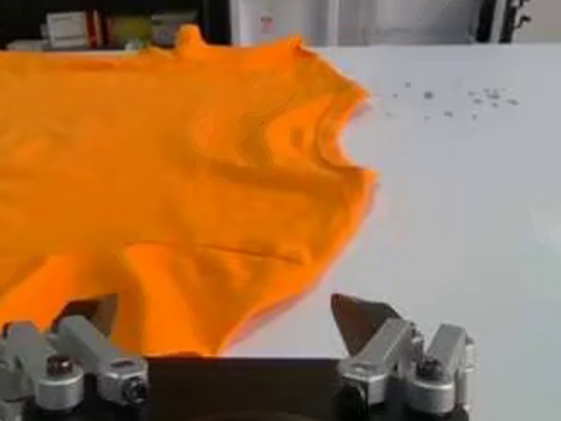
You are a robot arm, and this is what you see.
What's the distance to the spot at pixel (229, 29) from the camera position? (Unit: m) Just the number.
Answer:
1.589
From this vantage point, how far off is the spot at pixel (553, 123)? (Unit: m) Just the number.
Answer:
0.478
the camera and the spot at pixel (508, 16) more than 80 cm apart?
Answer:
yes
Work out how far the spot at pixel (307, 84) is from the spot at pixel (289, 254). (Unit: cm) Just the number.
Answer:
27.4
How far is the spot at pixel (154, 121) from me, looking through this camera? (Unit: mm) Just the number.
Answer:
492
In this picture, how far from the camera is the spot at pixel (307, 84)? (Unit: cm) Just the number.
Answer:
55.4
